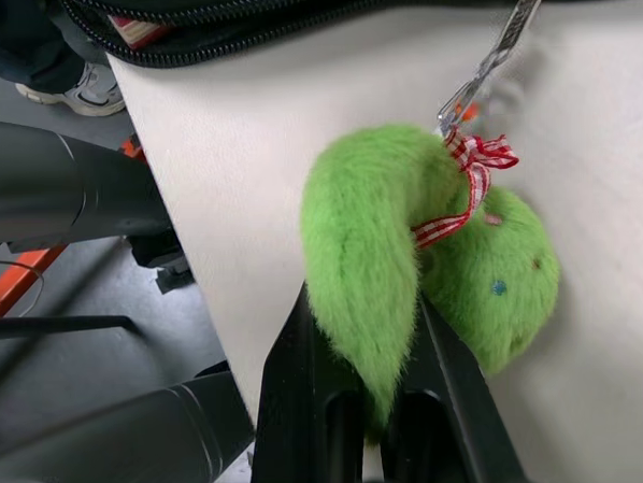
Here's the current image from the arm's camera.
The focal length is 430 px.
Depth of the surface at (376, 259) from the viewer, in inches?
2.5 in
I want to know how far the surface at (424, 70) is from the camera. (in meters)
0.118 m
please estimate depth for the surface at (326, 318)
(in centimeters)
6.5 cm
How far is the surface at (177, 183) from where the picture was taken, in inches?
4.9 in
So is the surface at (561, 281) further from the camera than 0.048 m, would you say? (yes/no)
yes
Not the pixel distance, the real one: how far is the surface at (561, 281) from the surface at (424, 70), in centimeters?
6.6 cm
